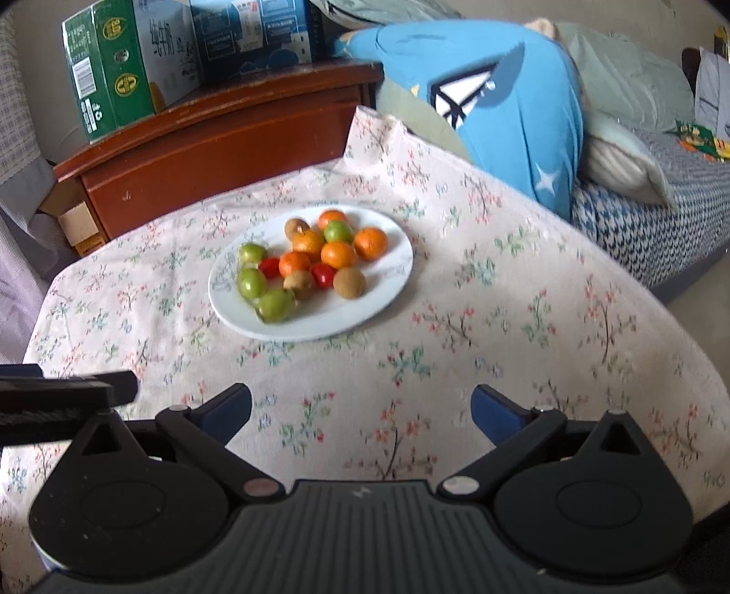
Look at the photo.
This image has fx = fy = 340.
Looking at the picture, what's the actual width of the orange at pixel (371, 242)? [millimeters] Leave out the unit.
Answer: 33
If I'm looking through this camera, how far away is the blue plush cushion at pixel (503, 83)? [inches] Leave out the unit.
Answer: 8.3
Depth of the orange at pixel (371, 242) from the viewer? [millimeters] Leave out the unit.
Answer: 319
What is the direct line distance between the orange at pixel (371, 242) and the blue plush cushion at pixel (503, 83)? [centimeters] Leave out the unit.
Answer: 19.0
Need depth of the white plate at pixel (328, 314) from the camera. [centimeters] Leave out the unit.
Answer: 28.4
